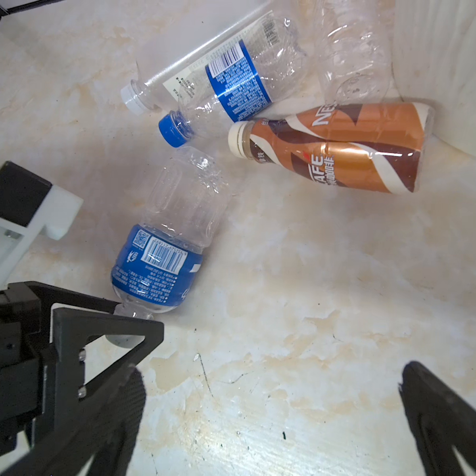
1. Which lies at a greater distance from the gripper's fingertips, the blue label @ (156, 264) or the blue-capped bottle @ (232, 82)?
The blue-capped bottle.
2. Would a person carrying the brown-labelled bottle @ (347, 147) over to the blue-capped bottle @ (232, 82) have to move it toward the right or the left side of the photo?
Left.
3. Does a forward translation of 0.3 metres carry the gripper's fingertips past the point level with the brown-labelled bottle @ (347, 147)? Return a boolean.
True
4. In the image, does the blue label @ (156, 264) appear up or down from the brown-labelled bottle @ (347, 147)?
Down.
